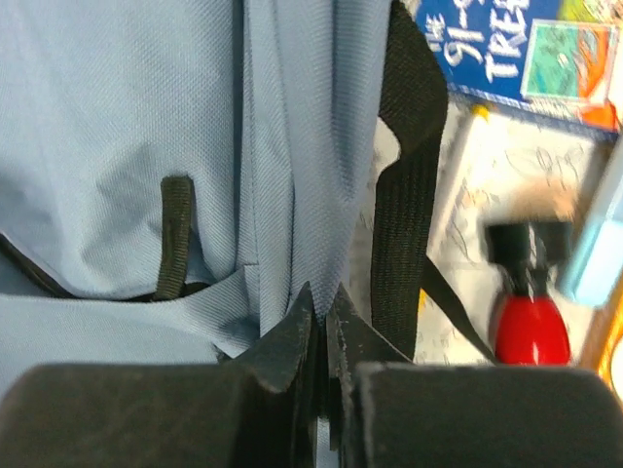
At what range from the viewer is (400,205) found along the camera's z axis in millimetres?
164

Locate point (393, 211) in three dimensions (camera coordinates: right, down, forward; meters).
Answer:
(0.032, -0.009, 0.165)

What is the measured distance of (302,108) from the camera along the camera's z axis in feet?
0.424

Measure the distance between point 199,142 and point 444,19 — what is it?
141mm

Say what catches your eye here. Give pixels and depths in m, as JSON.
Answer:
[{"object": "black webbing strap", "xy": [406, 175], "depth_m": 0.161}]

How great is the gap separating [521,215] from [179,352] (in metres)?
0.204

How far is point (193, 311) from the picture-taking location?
0.676ft

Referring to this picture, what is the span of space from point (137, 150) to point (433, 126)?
0.433ft

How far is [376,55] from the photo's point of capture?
12.4 cm

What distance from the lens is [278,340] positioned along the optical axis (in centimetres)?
9.2

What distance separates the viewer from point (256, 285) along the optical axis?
20.6 centimetres

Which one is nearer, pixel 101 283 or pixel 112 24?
pixel 112 24

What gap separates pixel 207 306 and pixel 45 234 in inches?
4.18

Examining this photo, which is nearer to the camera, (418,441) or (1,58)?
(418,441)

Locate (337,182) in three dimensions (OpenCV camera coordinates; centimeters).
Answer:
(0.8, -1.6, 13.1)

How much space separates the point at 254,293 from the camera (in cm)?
20.8

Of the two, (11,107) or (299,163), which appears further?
(11,107)

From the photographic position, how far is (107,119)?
7.59 inches
